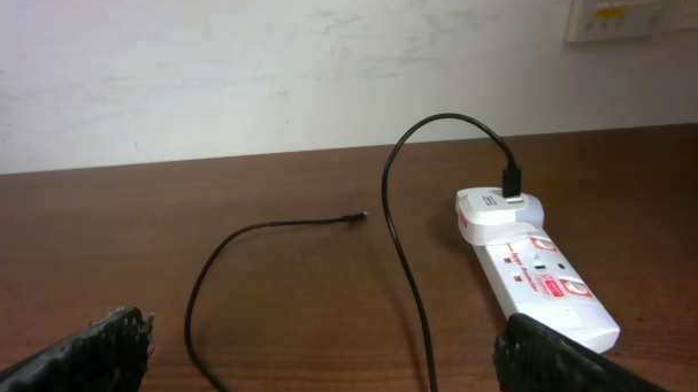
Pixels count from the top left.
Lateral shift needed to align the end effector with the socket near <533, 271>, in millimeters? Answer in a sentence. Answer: The lateral offset of the socket near <533, 271> from the gripper fingertips is 168 millimeters to the right.
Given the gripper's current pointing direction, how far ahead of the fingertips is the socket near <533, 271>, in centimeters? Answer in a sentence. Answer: Ignoring sideways offset, the socket near <533, 271> is ahead of the fingertips along the tool axis by 17.9 centimeters.
